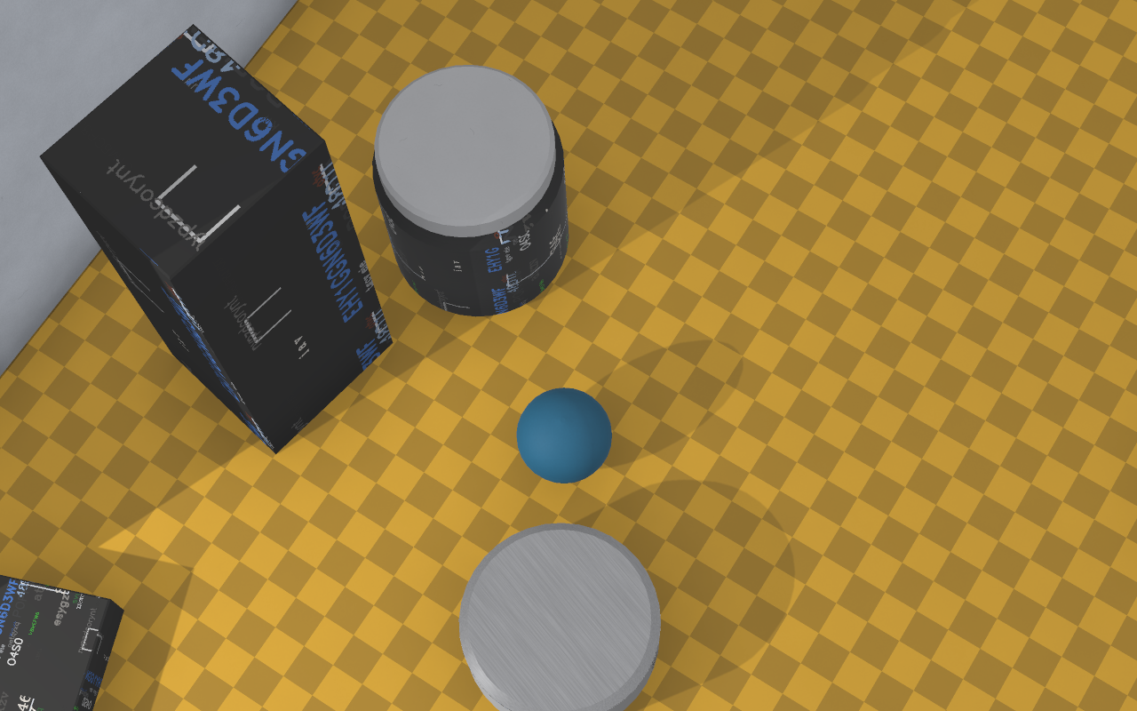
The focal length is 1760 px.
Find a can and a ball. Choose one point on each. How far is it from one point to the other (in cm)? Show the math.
Can: at (560, 621), depth: about 73.5 cm
Ball: at (564, 435), depth: about 75.8 cm
Gap across the image: about 7.7 cm
Depth gap = 75.8 - 73.5 = 2.3 cm
Distance = sqrt(gap across the image^2 + depth gap^2) = sqrt(7.7^2 + 2.3^2) = 8.0 cm
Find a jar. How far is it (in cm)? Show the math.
Pixel: (472, 189)
Edge pixels: (377, 197), (565, 184)
Size in the image = sqrt((565 - 377)^2 + (197 - 184)^2) = 188 px
Actual size: about 8.1 cm
Depth = focal length * actual size / size in the image = 1760 * 8.1 / 188 = 75.8 cm
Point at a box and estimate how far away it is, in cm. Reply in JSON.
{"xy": [227, 234], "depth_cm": 62.3}
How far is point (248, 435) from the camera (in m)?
0.805
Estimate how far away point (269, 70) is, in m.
0.873
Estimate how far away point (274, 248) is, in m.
0.658
